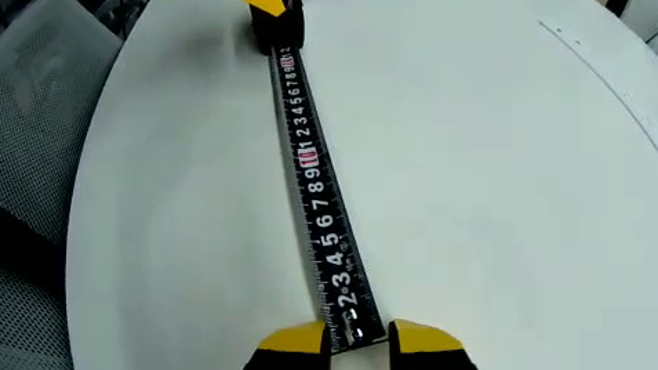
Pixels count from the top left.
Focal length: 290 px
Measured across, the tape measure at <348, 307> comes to 2.4 cm.
